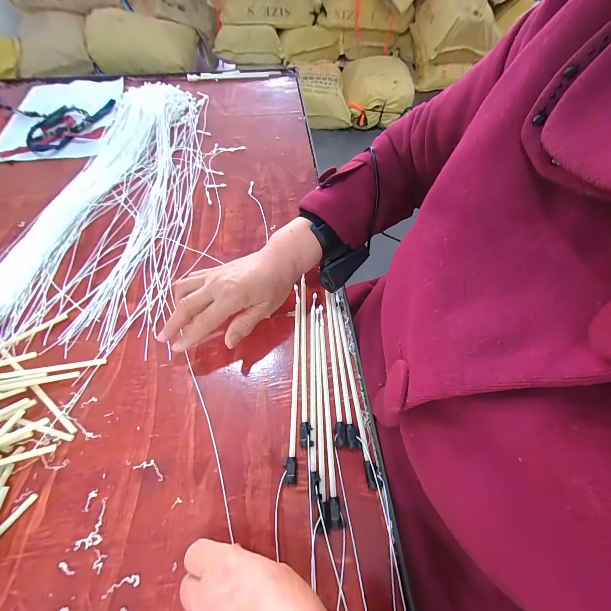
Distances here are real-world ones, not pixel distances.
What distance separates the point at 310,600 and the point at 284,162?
0.567m

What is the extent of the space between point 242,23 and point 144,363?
2.515m

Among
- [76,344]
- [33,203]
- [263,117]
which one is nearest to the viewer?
[76,344]

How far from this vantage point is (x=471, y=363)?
14.4 centimetres

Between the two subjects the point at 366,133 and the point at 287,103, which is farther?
the point at 366,133

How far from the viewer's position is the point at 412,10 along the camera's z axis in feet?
5.598

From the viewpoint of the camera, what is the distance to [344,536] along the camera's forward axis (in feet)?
0.840

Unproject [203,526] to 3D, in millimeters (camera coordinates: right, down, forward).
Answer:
(-93, 201, 258)

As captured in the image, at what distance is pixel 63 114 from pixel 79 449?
0.653 m

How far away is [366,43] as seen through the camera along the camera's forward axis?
1.937 m

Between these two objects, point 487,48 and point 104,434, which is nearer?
point 104,434

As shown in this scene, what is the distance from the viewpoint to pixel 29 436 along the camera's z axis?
0.286 metres

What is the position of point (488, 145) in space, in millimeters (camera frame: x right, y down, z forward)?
(102, -89, 157)

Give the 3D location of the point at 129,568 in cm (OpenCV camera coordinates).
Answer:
(-15.1, 22.6, 24.3)

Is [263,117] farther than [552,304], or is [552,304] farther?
[263,117]

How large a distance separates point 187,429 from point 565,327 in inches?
12.64

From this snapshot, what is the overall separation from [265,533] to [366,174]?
1.245 ft

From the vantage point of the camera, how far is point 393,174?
321 millimetres

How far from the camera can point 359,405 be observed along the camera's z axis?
31.0 centimetres

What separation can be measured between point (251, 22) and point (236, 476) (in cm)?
259.8

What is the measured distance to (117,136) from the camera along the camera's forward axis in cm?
54.7

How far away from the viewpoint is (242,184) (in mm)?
491

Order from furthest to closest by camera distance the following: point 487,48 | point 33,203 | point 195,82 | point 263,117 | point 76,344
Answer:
point 487,48, point 195,82, point 263,117, point 33,203, point 76,344
